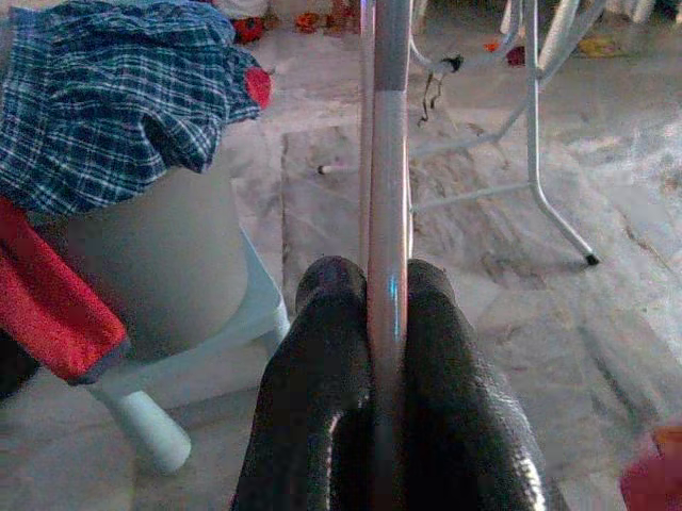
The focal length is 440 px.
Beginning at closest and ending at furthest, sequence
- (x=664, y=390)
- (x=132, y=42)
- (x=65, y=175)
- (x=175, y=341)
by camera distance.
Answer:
(x=65, y=175)
(x=132, y=42)
(x=175, y=341)
(x=664, y=390)

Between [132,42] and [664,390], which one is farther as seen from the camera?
[664,390]

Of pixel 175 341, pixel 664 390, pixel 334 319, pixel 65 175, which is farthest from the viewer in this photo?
pixel 664 390

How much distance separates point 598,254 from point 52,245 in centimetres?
109.3

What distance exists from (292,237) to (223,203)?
0.61 metres

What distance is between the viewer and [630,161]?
1.28 metres

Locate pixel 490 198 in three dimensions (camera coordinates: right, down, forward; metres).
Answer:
(0.405, -0.153, 1.189)

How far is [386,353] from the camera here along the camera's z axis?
6.5 centimetres

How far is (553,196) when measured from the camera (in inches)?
46.83

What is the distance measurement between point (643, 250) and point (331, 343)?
48.04 inches

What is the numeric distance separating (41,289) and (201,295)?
0.17m

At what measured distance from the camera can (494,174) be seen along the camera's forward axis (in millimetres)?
1263

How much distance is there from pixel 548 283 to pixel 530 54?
504mm

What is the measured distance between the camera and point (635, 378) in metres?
0.83

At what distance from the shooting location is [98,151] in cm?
30.7

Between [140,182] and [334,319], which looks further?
[140,182]

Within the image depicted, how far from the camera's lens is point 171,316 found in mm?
514

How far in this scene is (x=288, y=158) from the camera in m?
1.36

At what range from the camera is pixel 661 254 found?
1.03 meters

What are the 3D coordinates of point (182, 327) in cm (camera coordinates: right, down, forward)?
(-20.2, 9.2, 54.0)

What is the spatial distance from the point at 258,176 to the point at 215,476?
0.84 m

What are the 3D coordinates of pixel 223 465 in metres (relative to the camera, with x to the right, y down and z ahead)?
(-0.211, 0.371, 0.751)

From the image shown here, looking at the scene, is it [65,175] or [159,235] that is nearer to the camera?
[65,175]
